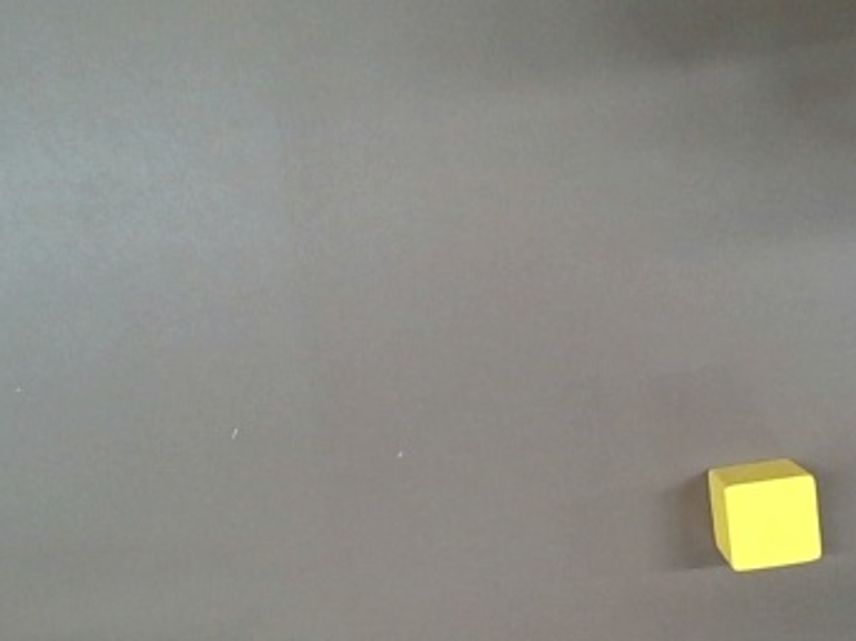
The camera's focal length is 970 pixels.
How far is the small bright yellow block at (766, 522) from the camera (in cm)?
54.5
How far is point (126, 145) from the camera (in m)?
0.541
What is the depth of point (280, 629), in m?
0.595
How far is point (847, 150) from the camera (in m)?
0.535
